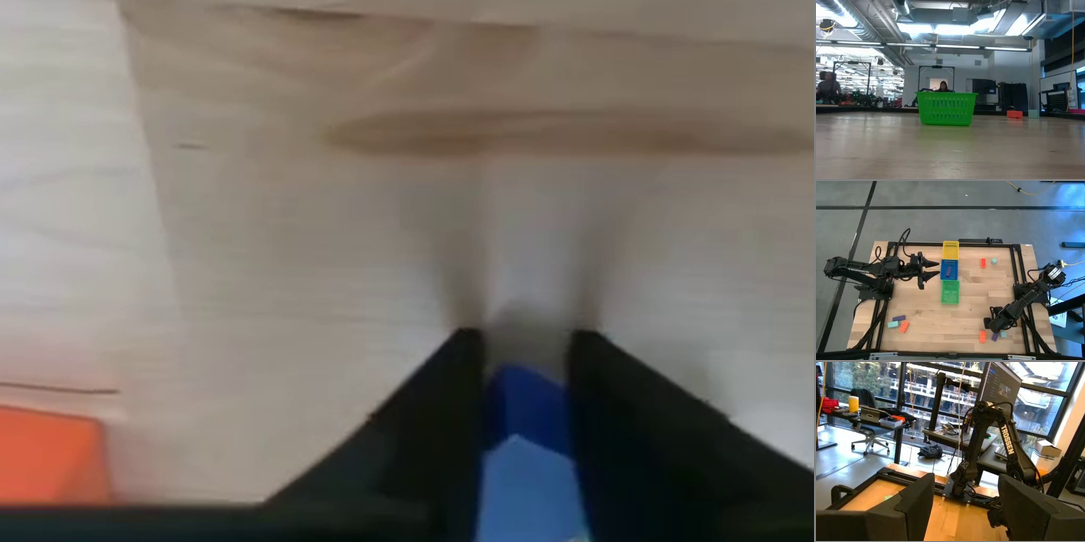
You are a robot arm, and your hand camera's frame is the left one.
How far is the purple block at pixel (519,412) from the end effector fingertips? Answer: The purple block at pixel (519,412) is located 0.014 m from the end effector's fingertips.
